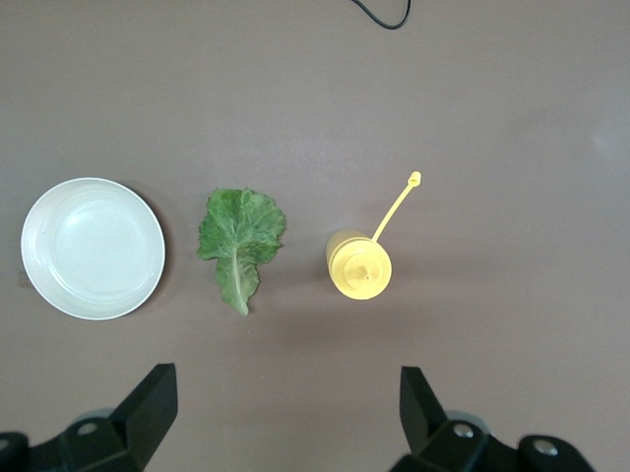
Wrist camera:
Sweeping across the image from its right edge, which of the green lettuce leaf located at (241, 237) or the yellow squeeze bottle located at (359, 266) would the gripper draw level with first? the yellow squeeze bottle
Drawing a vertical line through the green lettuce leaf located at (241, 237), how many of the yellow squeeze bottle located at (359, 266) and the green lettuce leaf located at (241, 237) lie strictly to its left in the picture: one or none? none
